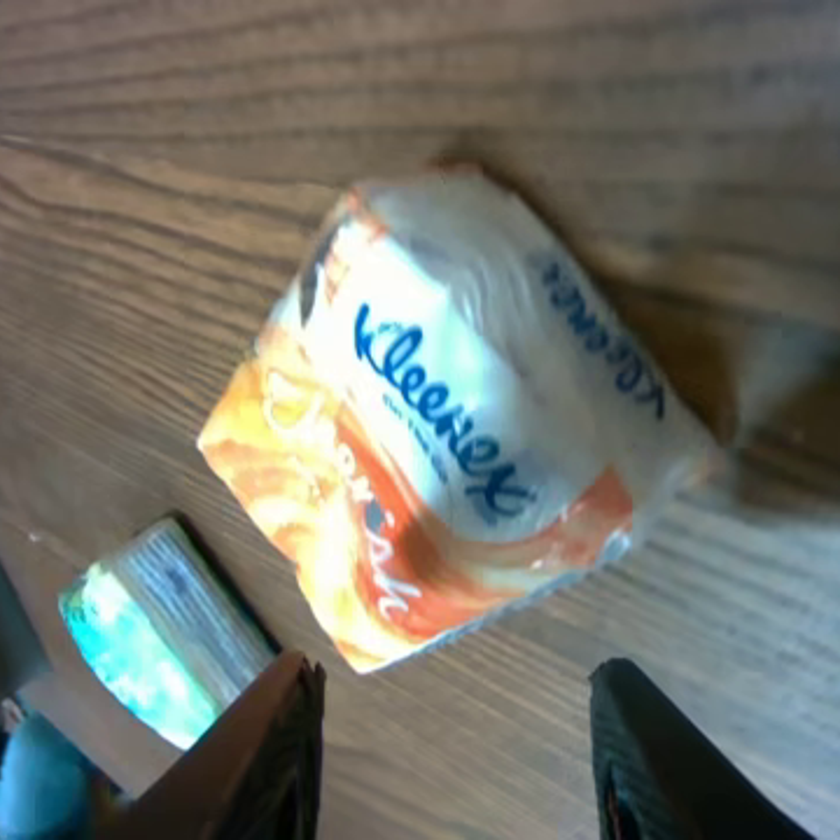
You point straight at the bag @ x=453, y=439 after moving 2 millimetres left and 34 millimetres up.
